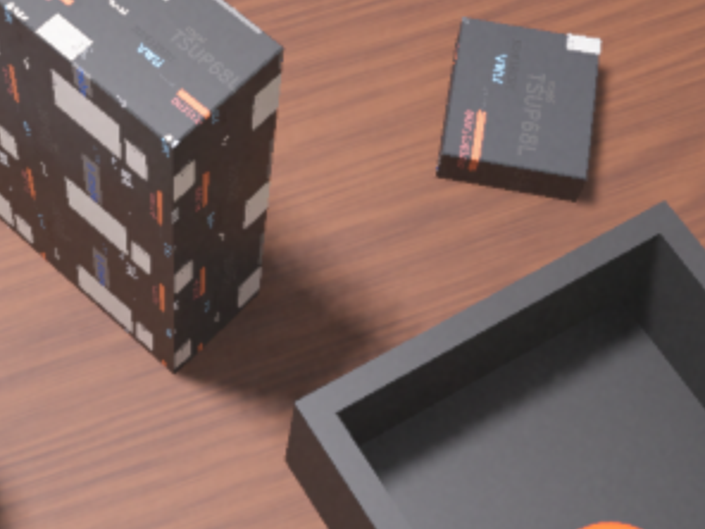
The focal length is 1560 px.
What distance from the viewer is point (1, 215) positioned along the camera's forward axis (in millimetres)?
774

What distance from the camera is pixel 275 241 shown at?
791mm

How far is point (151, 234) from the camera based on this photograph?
0.639 metres

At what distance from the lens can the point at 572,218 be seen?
814 mm

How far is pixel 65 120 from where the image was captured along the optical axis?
0.617 meters

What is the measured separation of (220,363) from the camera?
759 mm

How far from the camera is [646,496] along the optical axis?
748 mm

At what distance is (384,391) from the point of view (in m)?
0.690

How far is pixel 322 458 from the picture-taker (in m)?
0.676
